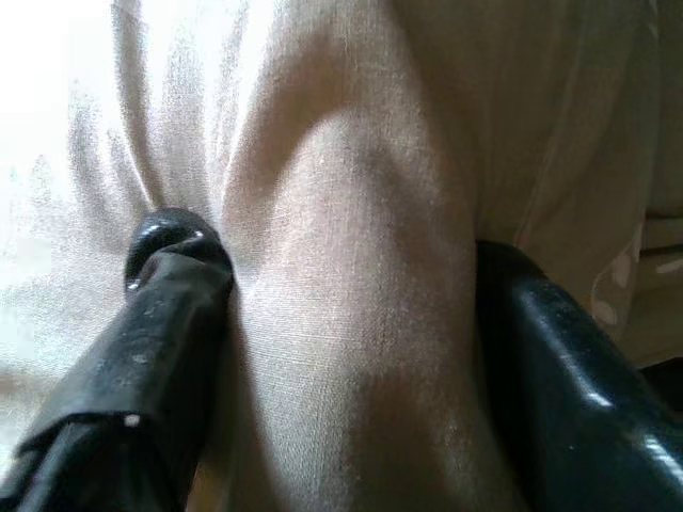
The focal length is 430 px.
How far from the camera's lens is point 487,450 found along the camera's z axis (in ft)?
0.206

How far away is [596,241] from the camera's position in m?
0.112

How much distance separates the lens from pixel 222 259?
84mm

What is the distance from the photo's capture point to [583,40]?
0.313ft

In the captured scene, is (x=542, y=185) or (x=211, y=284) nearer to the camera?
(x=211, y=284)

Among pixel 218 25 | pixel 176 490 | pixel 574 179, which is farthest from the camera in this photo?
pixel 574 179

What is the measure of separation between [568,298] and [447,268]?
21mm

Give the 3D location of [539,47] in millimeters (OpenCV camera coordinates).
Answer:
(43, -44, 91)

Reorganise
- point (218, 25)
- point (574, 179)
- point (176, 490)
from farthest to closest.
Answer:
point (574, 179) > point (218, 25) > point (176, 490)

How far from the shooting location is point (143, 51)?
0.307 feet

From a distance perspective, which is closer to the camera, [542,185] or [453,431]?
[453,431]

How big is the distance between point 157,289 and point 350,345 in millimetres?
35

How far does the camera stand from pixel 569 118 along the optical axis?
3.85 inches

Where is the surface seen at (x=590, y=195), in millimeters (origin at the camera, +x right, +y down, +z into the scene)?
(64, -15, 108)

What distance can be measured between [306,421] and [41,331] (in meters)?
0.077

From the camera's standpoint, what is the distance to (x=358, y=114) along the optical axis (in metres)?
0.069

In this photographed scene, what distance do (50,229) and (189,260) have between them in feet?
0.162

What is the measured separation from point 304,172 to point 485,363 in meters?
0.047

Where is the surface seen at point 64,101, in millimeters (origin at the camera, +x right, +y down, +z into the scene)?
(-67, -37, 105)

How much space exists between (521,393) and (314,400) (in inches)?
1.31

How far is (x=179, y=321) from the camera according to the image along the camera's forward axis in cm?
6.6

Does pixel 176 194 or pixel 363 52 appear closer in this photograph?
pixel 363 52

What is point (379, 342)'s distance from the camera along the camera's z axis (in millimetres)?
61
